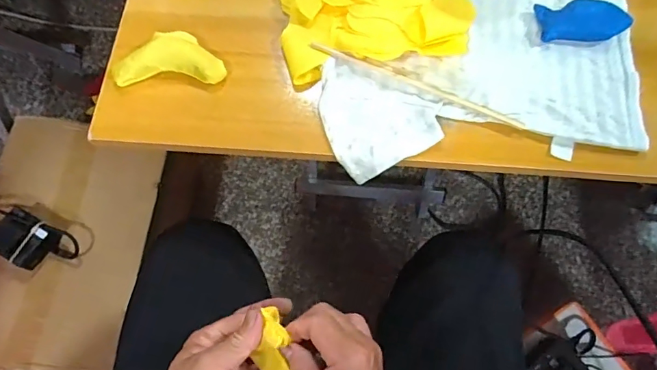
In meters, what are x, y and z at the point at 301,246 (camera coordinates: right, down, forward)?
(-0.054, 0.125, 0.920)

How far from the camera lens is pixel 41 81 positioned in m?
1.08

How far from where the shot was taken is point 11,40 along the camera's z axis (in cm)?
108.0

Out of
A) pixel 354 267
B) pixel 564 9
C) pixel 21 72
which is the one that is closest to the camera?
pixel 564 9

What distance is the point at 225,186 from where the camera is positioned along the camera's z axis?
96.3 cm

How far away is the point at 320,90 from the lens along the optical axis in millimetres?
460

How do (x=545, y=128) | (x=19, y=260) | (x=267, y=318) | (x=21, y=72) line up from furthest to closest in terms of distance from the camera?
1. (x=21, y=72)
2. (x=19, y=260)
3. (x=545, y=128)
4. (x=267, y=318)

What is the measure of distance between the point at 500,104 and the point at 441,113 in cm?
6.3

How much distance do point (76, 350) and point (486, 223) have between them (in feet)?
2.54

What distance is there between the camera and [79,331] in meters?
0.69

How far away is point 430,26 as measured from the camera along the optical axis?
471 millimetres

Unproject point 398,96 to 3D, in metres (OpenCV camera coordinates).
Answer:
(0.071, -0.088, 0.457)

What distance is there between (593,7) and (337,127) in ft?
1.01

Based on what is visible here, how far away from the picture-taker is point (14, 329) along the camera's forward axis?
0.68 meters

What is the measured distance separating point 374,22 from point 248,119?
167mm

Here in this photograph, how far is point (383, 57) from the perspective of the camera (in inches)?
18.50

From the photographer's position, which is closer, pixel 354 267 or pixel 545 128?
pixel 545 128

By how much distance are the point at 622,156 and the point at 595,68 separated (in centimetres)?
10.1

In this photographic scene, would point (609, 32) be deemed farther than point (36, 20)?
No

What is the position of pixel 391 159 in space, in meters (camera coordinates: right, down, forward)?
(0.060, -0.024, 0.434)

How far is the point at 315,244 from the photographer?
924 mm

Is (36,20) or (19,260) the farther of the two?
(36,20)

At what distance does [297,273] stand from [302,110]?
0.51 meters
